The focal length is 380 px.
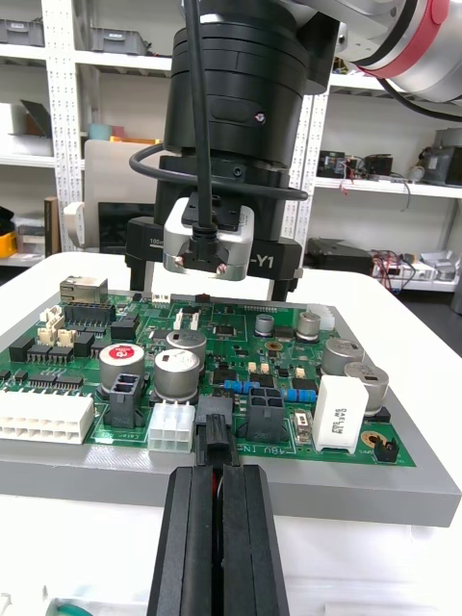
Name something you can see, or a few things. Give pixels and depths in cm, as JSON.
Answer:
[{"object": "white relay", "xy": [335, 414], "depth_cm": 12.4}]

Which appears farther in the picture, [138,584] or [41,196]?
[41,196]

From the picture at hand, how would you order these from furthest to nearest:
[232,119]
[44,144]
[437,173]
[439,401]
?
[437,173]
[44,144]
[439,401]
[232,119]

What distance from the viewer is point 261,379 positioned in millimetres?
165

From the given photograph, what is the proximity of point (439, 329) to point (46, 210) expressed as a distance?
253.2 cm

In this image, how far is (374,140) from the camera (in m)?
2.72

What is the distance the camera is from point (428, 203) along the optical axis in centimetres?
283.2

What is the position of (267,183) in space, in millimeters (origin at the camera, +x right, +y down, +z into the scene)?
(25, -77, 236)

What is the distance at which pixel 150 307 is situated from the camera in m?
0.24

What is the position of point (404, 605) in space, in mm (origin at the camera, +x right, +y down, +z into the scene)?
(65, 110, 136)

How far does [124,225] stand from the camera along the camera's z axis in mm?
1794

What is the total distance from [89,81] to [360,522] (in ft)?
9.29

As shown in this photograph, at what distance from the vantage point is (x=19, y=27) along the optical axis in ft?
6.42

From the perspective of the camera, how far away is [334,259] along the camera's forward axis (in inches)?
98.93

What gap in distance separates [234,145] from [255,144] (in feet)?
0.04

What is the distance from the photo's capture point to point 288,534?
0.427 ft

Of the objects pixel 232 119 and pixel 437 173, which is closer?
pixel 232 119

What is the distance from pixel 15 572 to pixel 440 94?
40.3cm
